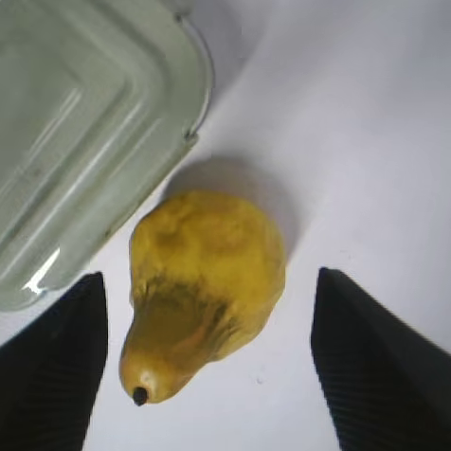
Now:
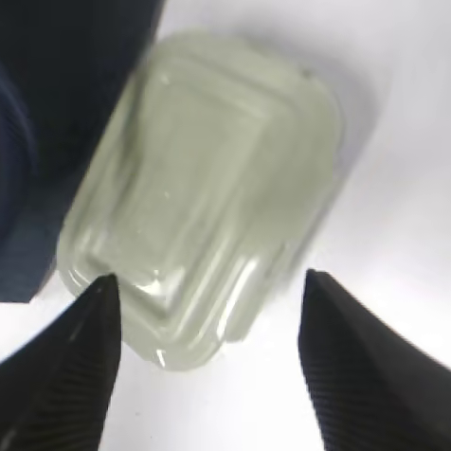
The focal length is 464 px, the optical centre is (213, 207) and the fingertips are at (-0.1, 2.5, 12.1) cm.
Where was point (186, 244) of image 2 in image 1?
[15, 192]
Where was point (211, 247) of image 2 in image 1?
[47, 202]
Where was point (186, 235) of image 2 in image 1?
[16, 182]
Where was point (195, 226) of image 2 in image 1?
[29, 174]
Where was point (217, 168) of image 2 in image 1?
[61, 113]
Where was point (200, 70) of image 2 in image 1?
out of view
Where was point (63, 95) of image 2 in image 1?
out of view
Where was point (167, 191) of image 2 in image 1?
out of view
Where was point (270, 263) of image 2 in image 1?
[111, 224]
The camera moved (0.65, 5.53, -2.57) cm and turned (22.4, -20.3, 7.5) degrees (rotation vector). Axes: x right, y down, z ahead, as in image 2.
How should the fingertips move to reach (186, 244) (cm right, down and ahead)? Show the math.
In image 1: (15, 192)
Lens distortion: small
With the camera's turn undone = (15, 192) rotated by (-22.4, 20.3, -7.5) degrees = (196, 392)
Disparity in y = 392 − 244 = 148 px
Pixels from centre = 392 − 207 = 185 px
Depth = (focal length × move down − pixels from centre × move ahead) ÷ disparity = (464 × 5.53 − 185 × (-2.57)) ÷ 148 = (2565.92 − (-475.45)) ÷ 148 = 3041.37 ÷ 148 = 20.5 cm
Right of the camera = (x − centre x) × depth ÷ focal length = (186 − 213) × 20.5 ÷ 464 = -1.2 cm
Down from the camera = (y − centre y) × depth ÷ focal length = (244 − 207) × 20.5 ÷ 464 = 1.6 cm
From the fingertips = (right, down, depth) − fingertips = (-1.2, 1.6, 20.5) − (-0.1, 2.5, 12.1) = (-1.1, -0.9, 8.4) cm
Between the fingers? no
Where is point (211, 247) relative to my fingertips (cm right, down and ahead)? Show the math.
In image 1: (47, 202)
Lens distortion: small
With the camera's turn undone = (47, 202) rotated by (-22.4, 20.3, -7.5) degrees = (227, 400)
Disparity in y = 400 − 247 = 153 px
Pixels from centre = 400 − 207 = 193 px
Depth = (focal length × move down − pixels from centre × move ahead) ÷ disparity = (464 × 5.53 − 193 × (-2.57)) ÷ 153 = (2565.92 − (-496.01)) ÷ 153 = 3061.93 ÷ 153 = 20.0 cm
Right of the camera = (x − centre x) × depth ÷ focal length = (211 − 213) × 20.0 ÷ 464 = -0.1 cm
Down from the camera = (y − centre y) × depth ÷ focal length = (247 − 207) × 20.0 ÷ 464 = 1.7 cm
From the fingertips = (right, down, depth) − fingertips = (-0.1, 1.7, 20.0) − (-0.1, 2.5, 12.1) = (0.0, -0.8, 7.9) cm
Between the fingers? no
